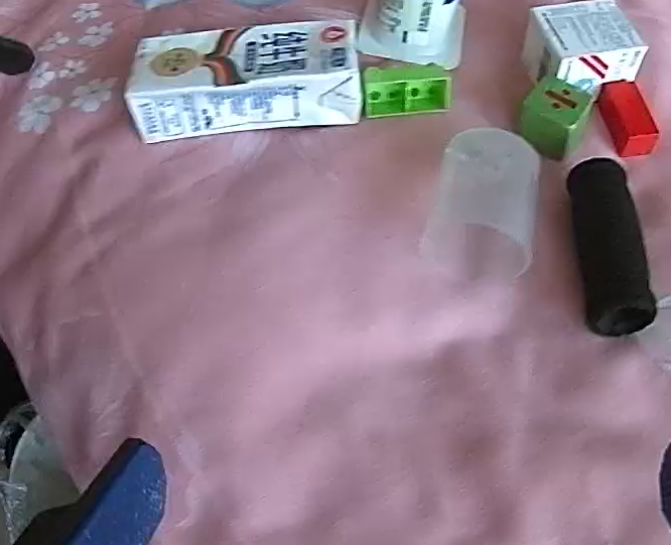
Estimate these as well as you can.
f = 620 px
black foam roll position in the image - [608, 245]
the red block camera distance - 29.9 centimeters.
